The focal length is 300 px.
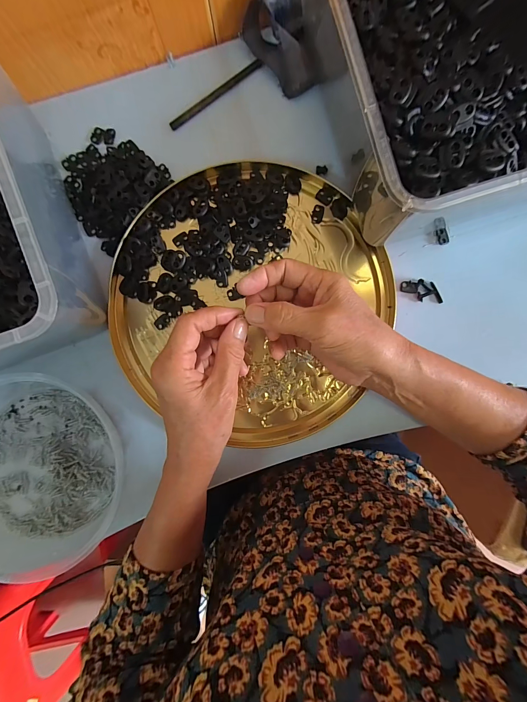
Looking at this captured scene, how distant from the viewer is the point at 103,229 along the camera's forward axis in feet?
1.10

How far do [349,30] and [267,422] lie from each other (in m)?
0.32

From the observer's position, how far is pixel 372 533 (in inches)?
10.21

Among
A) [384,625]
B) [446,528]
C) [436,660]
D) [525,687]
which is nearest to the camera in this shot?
[525,687]

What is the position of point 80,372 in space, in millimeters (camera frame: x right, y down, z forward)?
(-202, 23, 333)

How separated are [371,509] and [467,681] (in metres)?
0.15

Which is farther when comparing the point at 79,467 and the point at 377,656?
the point at 79,467

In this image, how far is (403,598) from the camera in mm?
193

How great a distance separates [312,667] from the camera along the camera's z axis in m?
0.17

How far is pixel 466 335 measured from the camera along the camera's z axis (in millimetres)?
330

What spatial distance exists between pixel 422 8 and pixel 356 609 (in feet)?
1.68

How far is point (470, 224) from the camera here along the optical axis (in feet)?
1.04

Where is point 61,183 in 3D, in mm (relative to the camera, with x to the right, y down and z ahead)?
(-221, -184, 331)

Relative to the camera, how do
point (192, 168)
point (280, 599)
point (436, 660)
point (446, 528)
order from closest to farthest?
point (436, 660)
point (280, 599)
point (446, 528)
point (192, 168)

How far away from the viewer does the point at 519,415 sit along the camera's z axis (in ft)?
0.79

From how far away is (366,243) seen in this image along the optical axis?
328 mm

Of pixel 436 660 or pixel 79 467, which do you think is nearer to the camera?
pixel 436 660

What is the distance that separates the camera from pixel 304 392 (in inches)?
12.90

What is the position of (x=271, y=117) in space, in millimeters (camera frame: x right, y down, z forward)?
(9, -264, 339)

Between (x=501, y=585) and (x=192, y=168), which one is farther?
(x=192, y=168)

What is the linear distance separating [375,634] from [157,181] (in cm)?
42.0

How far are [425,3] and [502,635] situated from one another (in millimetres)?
502

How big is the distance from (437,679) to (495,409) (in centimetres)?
17.6
